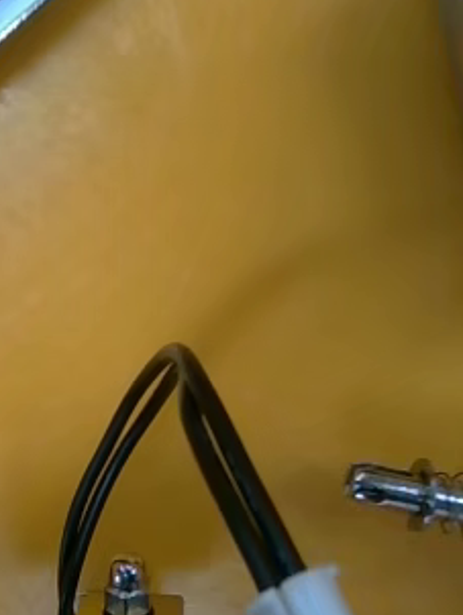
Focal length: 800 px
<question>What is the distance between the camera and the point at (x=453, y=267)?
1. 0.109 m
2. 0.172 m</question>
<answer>1</answer>
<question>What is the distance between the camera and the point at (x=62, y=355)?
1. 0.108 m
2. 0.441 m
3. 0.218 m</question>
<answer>1</answer>
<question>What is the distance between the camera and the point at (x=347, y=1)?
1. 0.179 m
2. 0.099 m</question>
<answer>2</answer>
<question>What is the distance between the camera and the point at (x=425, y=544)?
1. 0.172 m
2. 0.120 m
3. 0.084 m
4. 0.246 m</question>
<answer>2</answer>
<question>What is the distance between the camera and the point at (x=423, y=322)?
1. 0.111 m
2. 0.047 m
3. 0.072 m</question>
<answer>1</answer>
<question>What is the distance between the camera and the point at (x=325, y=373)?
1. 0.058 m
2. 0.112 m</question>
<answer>2</answer>
